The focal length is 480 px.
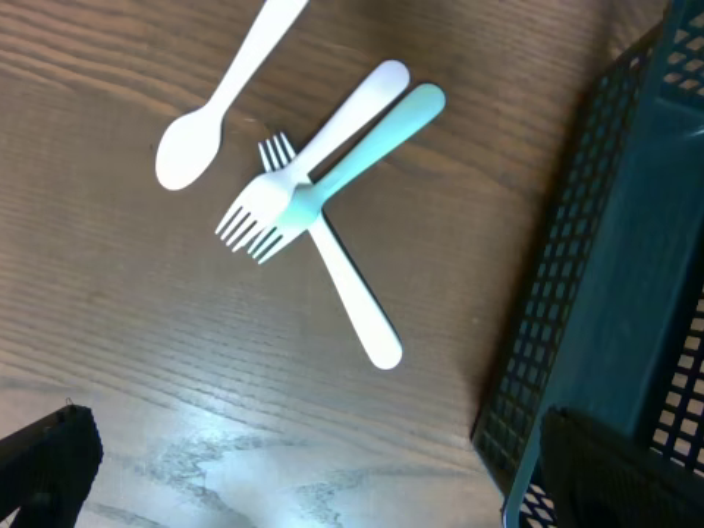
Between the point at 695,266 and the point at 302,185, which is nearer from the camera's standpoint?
the point at 302,185

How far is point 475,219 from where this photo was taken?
31.7 centimetres

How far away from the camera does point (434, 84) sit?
31.3 cm

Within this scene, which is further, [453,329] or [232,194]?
[453,329]

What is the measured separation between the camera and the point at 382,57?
1.009 feet

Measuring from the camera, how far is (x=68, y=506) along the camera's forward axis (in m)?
0.081

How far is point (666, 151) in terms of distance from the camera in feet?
1.078

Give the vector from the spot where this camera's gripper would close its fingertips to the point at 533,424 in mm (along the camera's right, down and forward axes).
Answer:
(97, 45, 145)

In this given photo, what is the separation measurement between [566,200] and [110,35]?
0.981ft

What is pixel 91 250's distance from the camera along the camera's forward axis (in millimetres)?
283

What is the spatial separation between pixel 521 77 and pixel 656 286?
0.537ft

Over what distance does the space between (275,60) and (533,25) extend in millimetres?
171

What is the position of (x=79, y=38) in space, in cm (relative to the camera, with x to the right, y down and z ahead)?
(-16.9, -14.0, 28.1)

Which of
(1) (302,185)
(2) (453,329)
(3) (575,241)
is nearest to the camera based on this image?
(3) (575,241)

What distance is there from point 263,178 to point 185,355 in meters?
0.121

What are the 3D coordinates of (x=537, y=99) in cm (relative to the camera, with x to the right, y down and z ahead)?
(12.1, -10.8, 32.2)

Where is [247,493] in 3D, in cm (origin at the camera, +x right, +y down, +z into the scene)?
(-6.7, 14.6, 29.7)

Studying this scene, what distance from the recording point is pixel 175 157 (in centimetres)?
28.7

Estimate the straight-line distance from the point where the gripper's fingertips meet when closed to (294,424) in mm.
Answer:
219

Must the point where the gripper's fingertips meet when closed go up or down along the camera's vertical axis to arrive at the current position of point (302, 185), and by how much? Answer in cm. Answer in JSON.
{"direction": "up", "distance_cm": 8.2}

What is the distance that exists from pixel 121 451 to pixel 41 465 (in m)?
0.248

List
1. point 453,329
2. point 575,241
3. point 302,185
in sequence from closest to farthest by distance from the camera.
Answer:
point 575,241 → point 302,185 → point 453,329

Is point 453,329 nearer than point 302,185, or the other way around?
point 302,185

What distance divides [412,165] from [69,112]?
0.218m

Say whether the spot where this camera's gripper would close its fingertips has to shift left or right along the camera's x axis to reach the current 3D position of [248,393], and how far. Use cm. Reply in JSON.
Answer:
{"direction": "left", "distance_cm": 5.7}

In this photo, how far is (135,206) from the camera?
11.29 inches

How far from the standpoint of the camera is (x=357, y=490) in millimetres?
307
